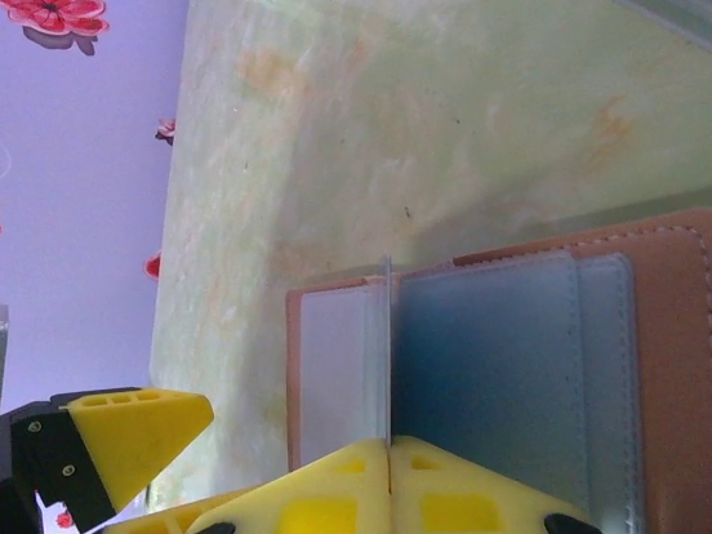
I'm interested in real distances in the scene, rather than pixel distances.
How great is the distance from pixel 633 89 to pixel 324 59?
0.156m

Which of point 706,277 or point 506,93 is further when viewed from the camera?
point 506,93

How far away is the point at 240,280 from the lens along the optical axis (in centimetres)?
29.3

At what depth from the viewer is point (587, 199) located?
3.75 inches

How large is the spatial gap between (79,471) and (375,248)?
0.581 ft

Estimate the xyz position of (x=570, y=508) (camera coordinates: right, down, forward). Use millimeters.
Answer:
(28, 32, 65)

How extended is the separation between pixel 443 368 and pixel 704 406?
5.7 centimetres

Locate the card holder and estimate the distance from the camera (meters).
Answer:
[679, 382], 0.072 meters

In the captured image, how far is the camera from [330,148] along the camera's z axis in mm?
203

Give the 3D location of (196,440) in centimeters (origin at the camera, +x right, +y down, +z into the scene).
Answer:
(-10.6, 11.6, 34.0)

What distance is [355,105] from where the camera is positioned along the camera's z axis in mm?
187

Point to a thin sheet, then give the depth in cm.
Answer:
[386,330], 14.0 cm

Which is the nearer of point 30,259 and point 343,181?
point 343,181

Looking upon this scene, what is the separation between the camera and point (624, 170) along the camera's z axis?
0.089 m

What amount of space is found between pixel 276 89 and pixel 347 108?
9.6cm

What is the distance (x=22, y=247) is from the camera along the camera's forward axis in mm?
579

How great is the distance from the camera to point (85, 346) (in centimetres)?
60.2

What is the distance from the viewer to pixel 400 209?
0.502ft

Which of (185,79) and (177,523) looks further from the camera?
(185,79)
